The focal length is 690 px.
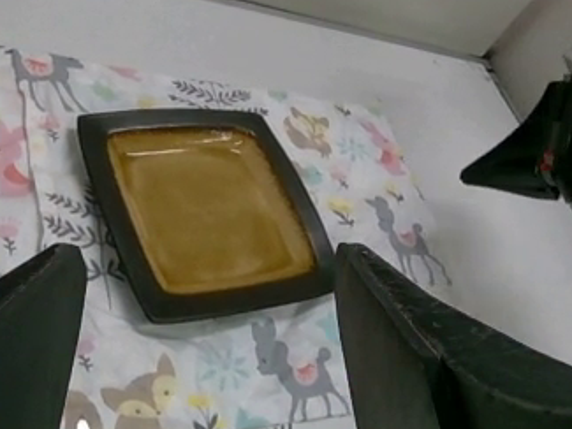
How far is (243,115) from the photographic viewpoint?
2.120 ft

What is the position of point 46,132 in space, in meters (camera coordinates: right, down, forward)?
(-0.194, -0.066, 0.541)

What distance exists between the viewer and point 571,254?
0.851 meters

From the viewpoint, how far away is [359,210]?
2.257ft

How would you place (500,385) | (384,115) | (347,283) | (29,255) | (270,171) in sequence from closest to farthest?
(500,385)
(347,283)
(29,255)
(270,171)
(384,115)

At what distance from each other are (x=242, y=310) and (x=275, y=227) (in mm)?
103

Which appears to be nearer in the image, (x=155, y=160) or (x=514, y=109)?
(x=155, y=160)

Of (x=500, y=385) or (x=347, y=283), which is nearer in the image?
(x=500, y=385)

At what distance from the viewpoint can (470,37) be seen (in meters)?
1.064

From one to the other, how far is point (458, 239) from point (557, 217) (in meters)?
0.212

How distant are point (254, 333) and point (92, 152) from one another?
0.189 meters

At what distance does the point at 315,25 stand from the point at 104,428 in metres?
0.597

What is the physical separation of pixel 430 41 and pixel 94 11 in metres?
0.554

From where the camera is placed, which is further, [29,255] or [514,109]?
[514,109]

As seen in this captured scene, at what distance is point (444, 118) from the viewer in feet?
2.929

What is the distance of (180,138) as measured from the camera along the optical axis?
0.599m

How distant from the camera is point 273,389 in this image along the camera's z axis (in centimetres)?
51.3

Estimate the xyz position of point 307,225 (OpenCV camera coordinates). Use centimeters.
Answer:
(1.7, 0.9, 60.4)

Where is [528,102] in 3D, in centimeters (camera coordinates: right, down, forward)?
(36.3, -16.9, 105.5)

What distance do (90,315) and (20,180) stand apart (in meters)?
0.121

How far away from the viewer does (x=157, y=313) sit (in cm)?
47.4

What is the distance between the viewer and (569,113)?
58.4cm

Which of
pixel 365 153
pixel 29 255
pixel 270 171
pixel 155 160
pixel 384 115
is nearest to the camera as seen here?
pixel 29 255
